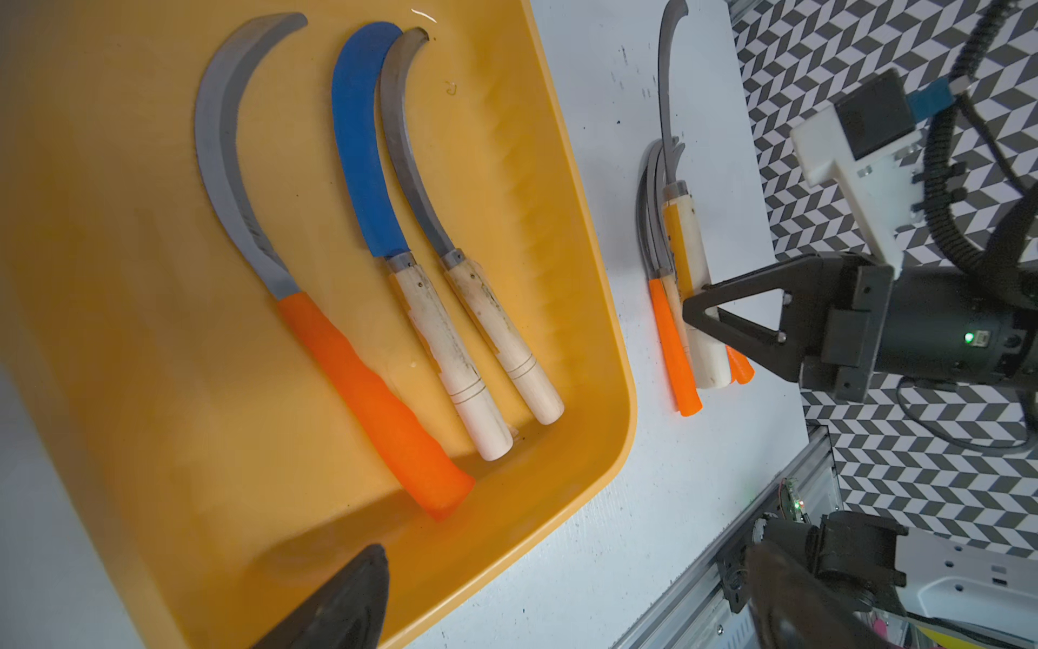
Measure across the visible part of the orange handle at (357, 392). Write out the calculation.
Physical span ≈ 14.7 cm
Opposite edges: (278, 305), (458, 504)
Apparent span = sqrt((458 - 278)^2 + (504 - 305)^2) = 268 px
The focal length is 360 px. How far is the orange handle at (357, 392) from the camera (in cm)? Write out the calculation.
Distance = focal length * physical span / apparent span = 360 * 14.7 / 268 = 19.7 cm
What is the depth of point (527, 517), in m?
0.214
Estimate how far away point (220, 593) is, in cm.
15.3
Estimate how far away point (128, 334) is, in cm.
16.2
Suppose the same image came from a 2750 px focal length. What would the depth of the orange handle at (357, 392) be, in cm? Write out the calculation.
Distance = focal length * physical span / apparent span = 2750 * 14.7 / 268 = 150.8 cm
